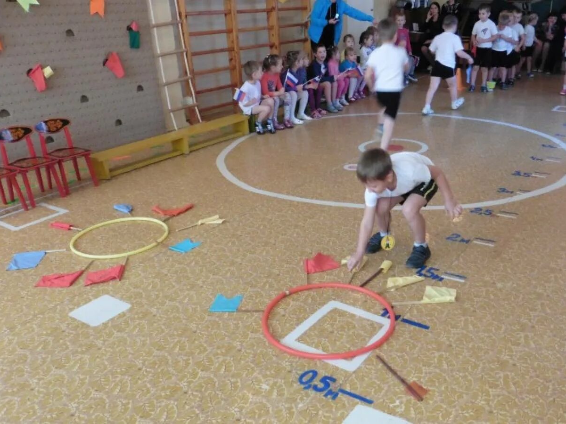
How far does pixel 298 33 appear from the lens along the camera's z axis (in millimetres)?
8656

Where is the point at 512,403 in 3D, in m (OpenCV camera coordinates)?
(0.87, 0.73, 1.91)

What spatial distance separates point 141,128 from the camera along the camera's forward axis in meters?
6.34

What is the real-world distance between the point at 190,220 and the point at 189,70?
139 inches

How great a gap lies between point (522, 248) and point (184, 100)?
4972mm

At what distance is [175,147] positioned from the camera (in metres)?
5.77

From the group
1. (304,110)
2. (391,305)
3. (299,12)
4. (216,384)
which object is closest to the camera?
(216,384)

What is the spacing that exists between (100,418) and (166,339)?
20.5 inches

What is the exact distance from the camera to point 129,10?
232 inches

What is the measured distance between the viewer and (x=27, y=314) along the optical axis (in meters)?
2.71

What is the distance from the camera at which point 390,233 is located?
11.1ft

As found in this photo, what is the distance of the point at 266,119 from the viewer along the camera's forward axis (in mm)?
6617

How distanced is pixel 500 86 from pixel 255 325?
766 centimetres

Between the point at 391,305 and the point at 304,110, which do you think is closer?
the point at 391,305

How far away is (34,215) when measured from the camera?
13.5 feet

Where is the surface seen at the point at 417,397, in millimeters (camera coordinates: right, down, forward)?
(525, 726, 1962)

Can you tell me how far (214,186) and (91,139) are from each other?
2.12 metres

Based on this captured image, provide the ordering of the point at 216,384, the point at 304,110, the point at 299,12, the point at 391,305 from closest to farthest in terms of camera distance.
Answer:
the point at 216,384
the point at 391,305
the point at 304,110
the point at 299,12

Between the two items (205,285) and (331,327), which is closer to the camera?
(331,327)

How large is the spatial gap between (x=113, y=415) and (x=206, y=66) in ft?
20.5

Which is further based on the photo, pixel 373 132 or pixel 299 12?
pixel 299 12

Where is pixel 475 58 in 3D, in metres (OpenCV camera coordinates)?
(3.22, -2.57, 8.42)

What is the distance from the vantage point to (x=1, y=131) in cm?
429
